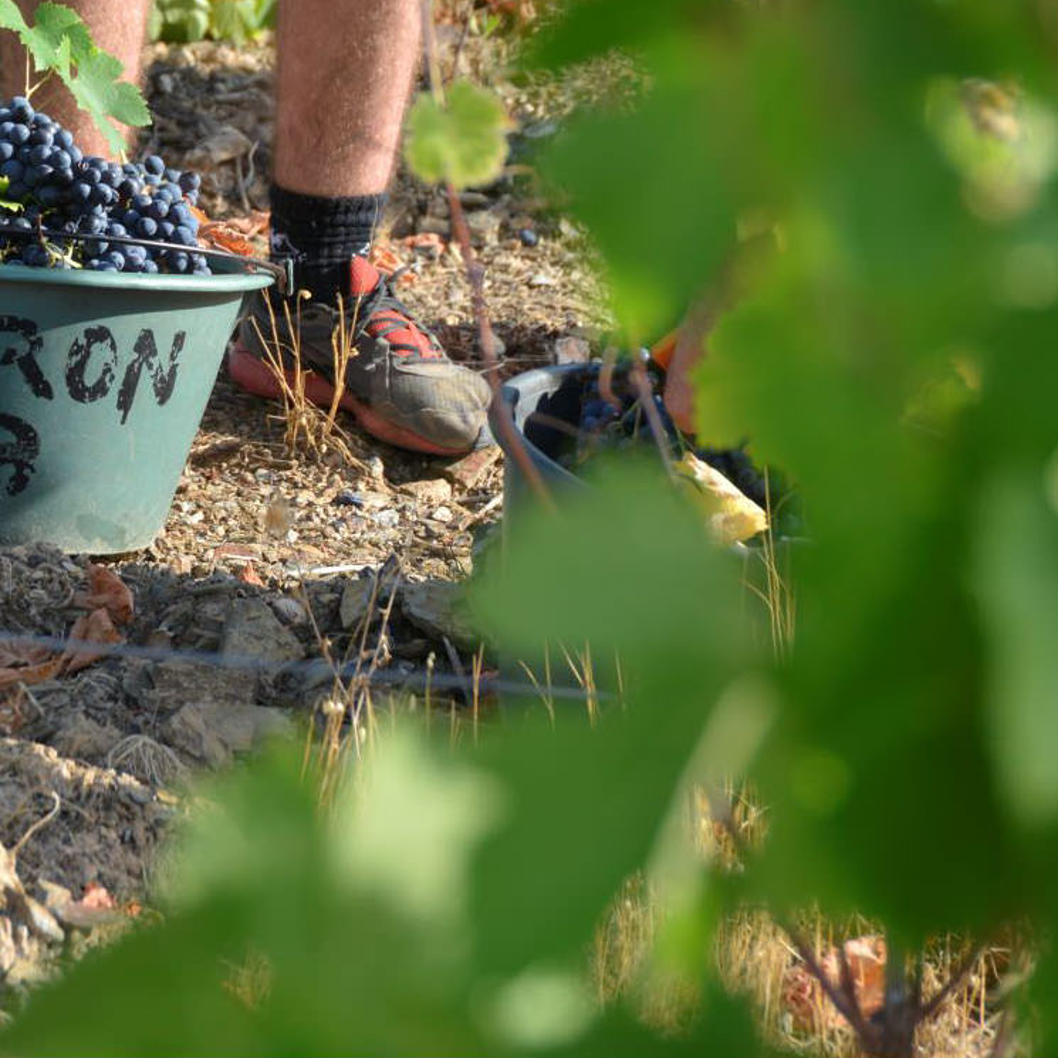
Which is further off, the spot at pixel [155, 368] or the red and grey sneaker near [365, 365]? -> The red and grey sneaker near [365, 365], it's more distant.
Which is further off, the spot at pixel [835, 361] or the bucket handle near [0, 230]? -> The bucket handle near [0, 230], it's more distant.
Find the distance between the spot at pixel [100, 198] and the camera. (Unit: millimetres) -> 2001 millimetres, roughly.
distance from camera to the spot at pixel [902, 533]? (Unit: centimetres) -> It's 82.2 centimetres away.
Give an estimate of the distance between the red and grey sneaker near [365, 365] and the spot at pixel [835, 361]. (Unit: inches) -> roughly 58.7 inches
